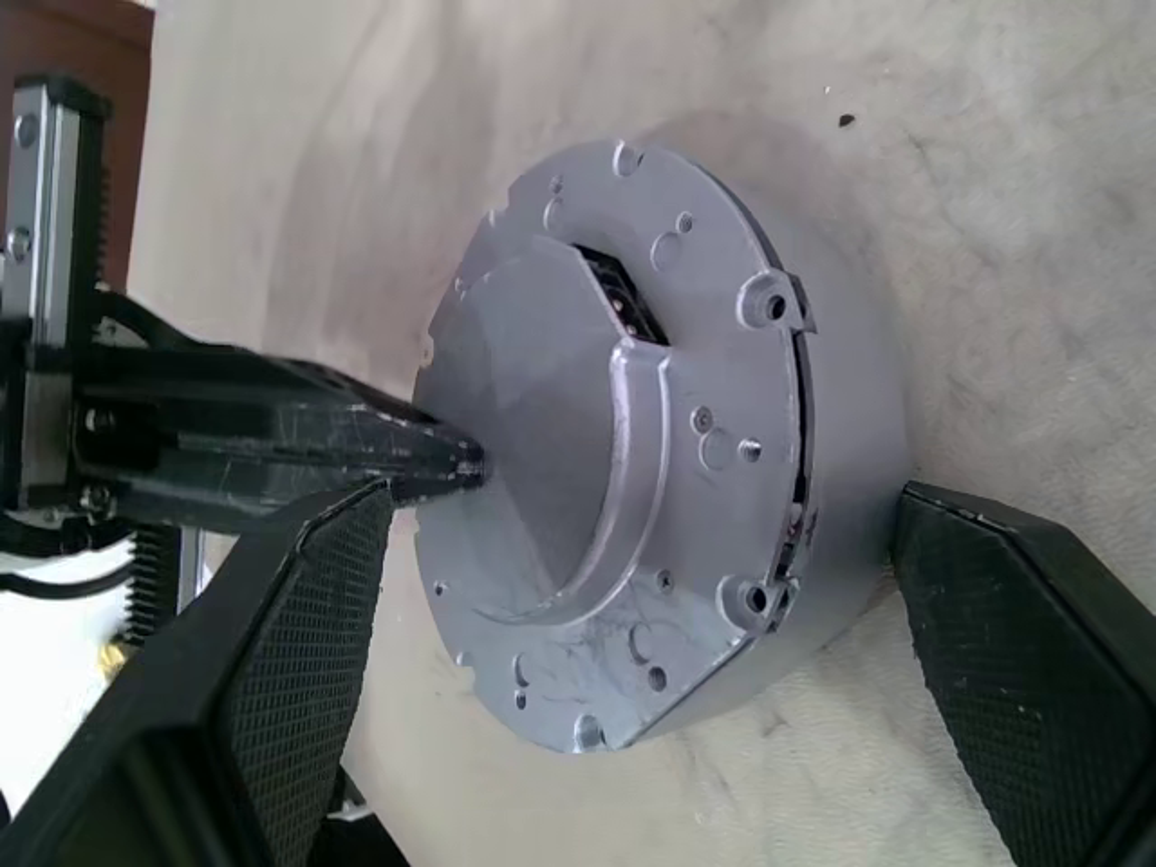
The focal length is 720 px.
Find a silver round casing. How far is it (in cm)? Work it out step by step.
Pixel: (672, 383)
Opposite edges: (658, 148), (665, 730)
Size in the image = √((665 − 658)² + (730 − 148)²) = 582 px
True size ≈ 8.2 cm
Depth = focal length × true size / size in the image = 720 × 8.2 / 582 = 10.1 cm
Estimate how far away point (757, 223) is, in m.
0.090
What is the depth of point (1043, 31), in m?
0.092
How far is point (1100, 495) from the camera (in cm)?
8.7
